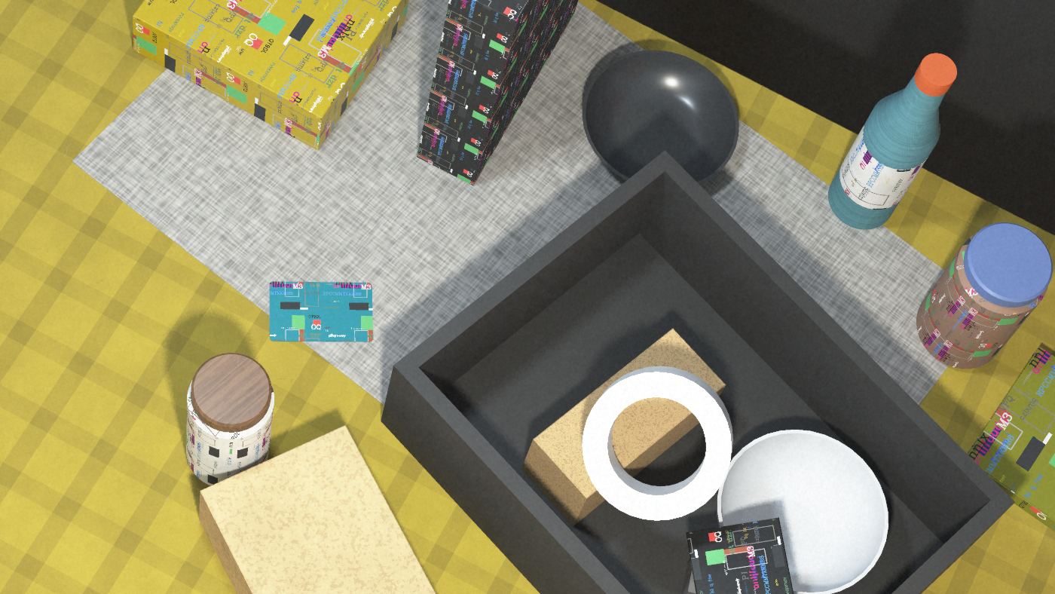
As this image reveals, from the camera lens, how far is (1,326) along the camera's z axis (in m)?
1.902

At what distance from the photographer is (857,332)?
6.588 ft

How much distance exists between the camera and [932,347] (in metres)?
1.994

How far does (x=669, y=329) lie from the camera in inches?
77.98

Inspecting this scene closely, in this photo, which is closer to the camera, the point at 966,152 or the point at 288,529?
the point at 288,529

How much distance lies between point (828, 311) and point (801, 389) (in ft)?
0.290

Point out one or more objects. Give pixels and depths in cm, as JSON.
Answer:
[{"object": "bottle", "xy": [891, 147], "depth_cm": 192.2}, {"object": "bowl", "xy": [660, 114], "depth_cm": 206.5}]

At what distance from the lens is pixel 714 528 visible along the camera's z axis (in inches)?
72.02

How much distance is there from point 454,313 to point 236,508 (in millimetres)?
278

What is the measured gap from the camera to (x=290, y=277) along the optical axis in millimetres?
1955

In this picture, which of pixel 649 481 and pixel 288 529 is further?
pixel 649 481

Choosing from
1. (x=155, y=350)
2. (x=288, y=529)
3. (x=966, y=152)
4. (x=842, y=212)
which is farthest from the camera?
(x=966, y=152)

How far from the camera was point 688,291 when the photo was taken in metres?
1.998

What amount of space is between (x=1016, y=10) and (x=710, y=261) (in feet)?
1.731

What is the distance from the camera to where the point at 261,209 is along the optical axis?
1.977 m

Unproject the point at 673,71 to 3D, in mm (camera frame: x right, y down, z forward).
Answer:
(130, -201, 2068)

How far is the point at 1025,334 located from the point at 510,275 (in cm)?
48.5

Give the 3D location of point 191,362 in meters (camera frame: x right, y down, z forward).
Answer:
(-0.276, 0.054, 1.912)
